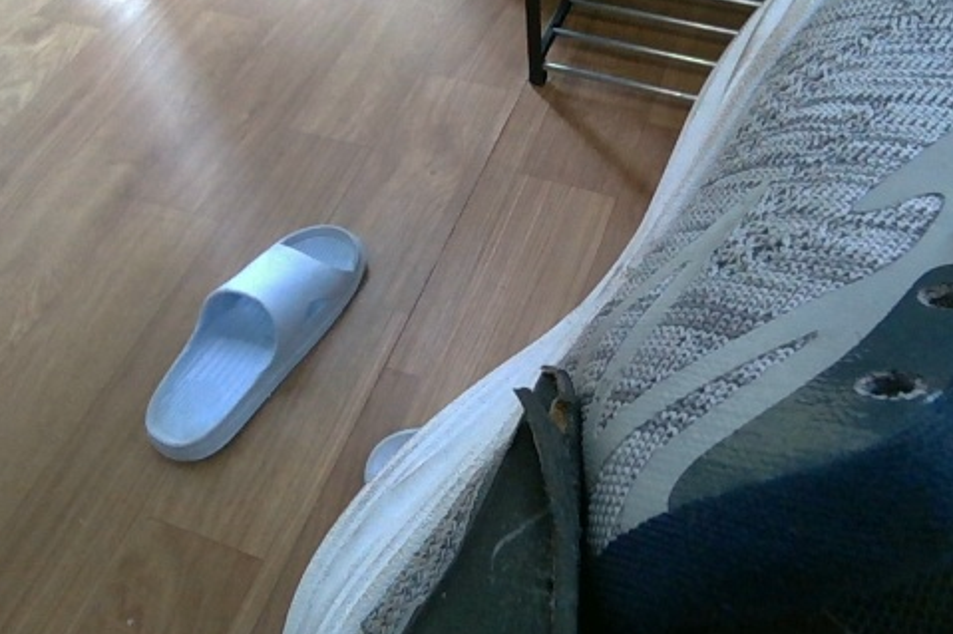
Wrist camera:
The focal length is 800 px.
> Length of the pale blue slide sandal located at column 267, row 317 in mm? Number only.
244
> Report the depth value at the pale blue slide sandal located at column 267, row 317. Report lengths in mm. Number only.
706
